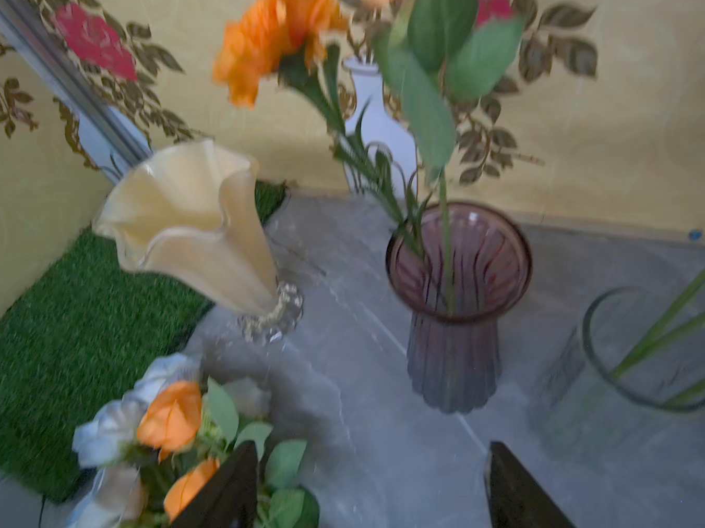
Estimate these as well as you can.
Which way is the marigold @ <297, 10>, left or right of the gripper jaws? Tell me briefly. From what I can see, left.
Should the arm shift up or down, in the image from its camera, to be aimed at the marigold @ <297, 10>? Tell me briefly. It's up.
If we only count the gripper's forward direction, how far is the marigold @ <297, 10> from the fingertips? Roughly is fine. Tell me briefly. 0.14 meters or so.
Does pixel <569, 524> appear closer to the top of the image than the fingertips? No.
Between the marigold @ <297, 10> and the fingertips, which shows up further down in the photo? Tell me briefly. The fingertips are further down in the photo.
